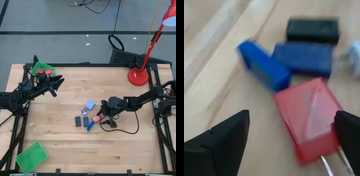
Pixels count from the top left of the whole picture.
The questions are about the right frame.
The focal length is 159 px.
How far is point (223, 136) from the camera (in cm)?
6.8
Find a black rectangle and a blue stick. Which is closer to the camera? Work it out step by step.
Black rectangle: at (312, 29), depth ≈ 18.1 cm
Blue stick: at (263, 65), depth ≈ 13.7 cm
Depths: 13.7 < 18.1
Answer: blue stick
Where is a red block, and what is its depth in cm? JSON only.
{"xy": [310, 117], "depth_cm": 11.4}
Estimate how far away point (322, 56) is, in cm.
15.7
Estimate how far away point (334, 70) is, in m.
0.166
